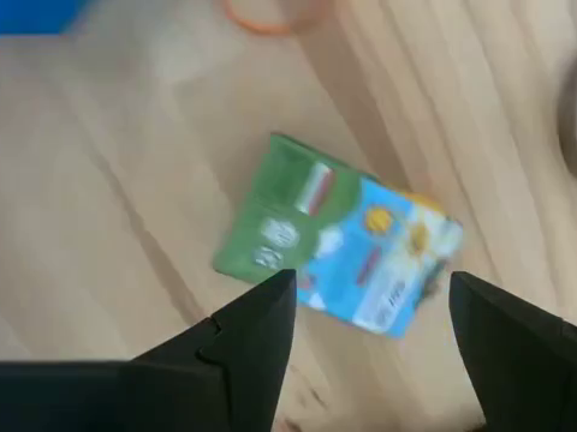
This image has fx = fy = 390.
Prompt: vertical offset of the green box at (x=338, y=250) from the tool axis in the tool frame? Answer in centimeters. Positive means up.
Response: -2.6

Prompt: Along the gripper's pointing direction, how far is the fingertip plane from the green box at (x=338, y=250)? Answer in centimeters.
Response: 7.7

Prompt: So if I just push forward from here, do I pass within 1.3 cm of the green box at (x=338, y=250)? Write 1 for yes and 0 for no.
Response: 0

